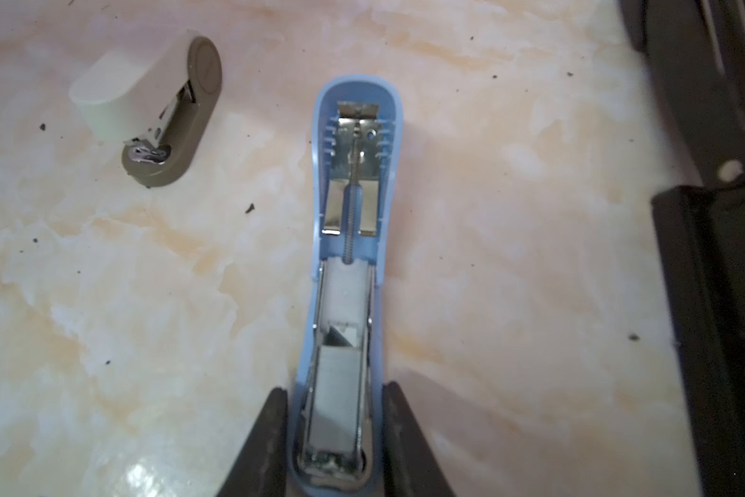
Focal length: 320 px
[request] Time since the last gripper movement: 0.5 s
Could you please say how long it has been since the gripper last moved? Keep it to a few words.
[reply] 0.5 s
[request] How far must I translate sideways so my jaws align with the small beige stapler seen at x=154, y=104? No need to be exact. Answer in a sentence.
[reply] That's 7 centimetres left.
[request] What distance along the pointing axis separates the jaws from the small beige stapler seen at x=154, y=104? No need to be exact. Tell me briefly.
[reply] Looks like 7 centimetres.
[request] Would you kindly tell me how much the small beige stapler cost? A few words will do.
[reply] The photo can't show that.
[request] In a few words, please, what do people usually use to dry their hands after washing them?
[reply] A towel
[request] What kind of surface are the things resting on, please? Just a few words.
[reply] A pale, marble-patterned surface
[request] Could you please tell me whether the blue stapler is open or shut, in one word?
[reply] Open
